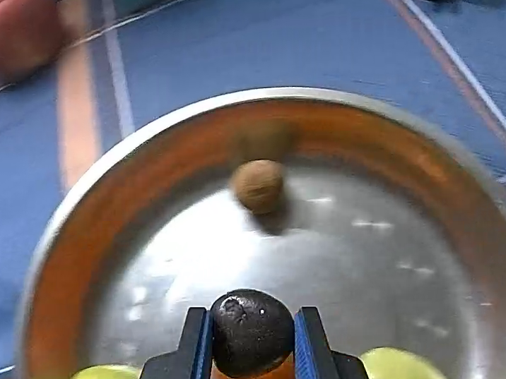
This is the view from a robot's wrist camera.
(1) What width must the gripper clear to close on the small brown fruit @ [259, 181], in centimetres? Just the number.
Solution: 2
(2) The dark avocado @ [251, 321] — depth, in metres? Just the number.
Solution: 0.12
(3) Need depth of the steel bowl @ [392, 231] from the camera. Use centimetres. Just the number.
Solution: 20
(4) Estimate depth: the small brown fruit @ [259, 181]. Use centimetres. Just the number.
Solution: 20
